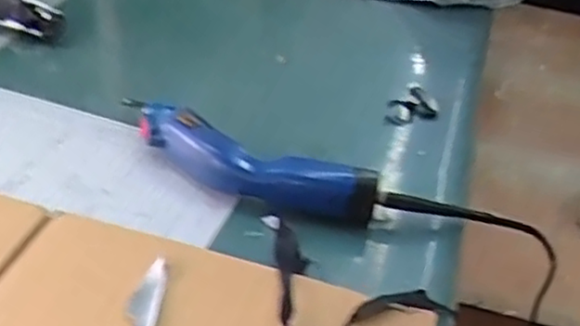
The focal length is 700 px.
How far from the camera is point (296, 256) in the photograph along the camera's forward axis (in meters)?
0.532

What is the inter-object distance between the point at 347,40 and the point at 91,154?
0.548m

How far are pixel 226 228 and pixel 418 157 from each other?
215mm

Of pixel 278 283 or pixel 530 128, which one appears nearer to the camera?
pixel 278 283

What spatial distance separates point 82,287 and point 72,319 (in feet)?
0.083

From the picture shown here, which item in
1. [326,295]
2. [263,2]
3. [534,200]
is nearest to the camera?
[326,295]

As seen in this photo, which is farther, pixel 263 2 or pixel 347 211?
pixel 263 2

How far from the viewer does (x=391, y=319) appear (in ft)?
1.553

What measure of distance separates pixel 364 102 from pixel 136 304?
2.467ft

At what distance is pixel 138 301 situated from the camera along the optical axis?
0.461 meters

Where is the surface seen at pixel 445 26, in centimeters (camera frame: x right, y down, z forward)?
(21.9, -19.1, 99.3)

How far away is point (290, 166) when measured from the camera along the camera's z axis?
1.849 ft

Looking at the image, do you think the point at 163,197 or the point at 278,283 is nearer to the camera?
the point at 278,283

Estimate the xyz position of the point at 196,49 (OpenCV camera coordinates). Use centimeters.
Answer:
(-15.3, -18.4, 114.7)

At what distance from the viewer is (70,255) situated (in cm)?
47.9

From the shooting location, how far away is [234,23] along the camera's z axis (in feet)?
3.650

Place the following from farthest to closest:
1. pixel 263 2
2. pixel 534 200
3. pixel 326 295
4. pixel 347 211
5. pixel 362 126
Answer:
pixel 362 126
pixel 263 2
pixel 534 200
pixel 347 211
pixel 326 295

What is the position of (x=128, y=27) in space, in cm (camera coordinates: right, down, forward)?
(-24.6, -20.6, 107.3)

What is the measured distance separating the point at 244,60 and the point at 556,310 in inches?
23.81

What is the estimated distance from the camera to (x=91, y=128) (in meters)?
0.641

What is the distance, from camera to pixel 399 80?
3.480ft

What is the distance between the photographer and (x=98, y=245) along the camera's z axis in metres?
0.494

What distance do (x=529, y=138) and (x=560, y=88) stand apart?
0.126 m
